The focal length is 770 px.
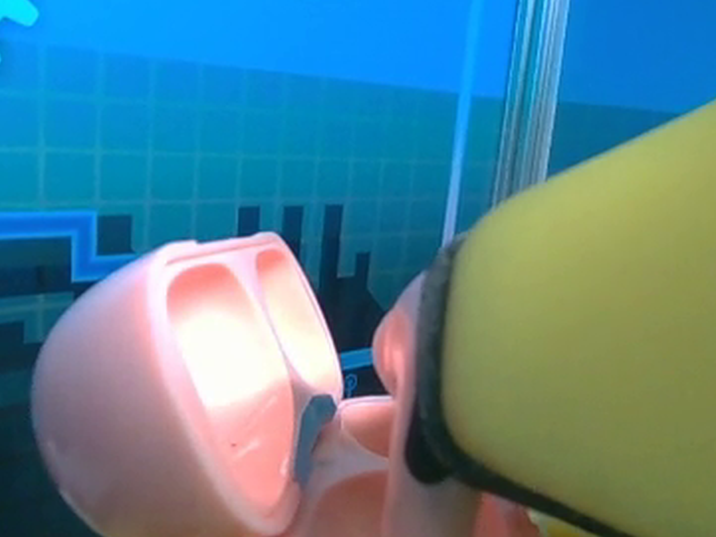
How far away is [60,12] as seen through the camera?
0.495m

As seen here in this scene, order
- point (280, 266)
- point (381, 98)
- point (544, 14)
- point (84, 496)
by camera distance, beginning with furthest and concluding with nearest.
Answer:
1. point (544, 14)
2. point (381, 98)
3. point (280, 266)
4. point (84, 496)

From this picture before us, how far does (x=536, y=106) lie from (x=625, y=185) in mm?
767

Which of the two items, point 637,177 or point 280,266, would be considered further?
point 280,266

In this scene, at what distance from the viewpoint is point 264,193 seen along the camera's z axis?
2.052 ft

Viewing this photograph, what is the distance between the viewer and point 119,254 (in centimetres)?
55.6

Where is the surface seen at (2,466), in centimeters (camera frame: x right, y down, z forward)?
(-24.1, 13.5, 53.3)

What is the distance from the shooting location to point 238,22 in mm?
577

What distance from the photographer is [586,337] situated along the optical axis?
38 mm

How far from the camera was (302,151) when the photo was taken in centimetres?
64.0

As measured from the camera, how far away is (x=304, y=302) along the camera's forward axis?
0.097m

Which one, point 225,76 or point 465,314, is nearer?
point 465,314

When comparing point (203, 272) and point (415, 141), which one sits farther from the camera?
point (415, 141)

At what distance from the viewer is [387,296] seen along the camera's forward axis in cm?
74.0

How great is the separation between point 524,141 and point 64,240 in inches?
17.93

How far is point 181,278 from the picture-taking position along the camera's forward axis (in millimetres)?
64

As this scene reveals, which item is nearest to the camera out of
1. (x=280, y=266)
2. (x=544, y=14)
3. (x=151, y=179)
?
(x=280, y=266)

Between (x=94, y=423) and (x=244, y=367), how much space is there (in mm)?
16

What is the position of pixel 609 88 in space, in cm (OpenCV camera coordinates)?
(24.1, -17.3, 72.8)

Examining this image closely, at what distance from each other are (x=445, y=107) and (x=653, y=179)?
71.8 centimetres

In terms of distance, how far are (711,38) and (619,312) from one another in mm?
711

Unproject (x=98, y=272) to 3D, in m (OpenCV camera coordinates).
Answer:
(-0.182, 0.003, 0.548)

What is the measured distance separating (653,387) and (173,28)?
0.557m
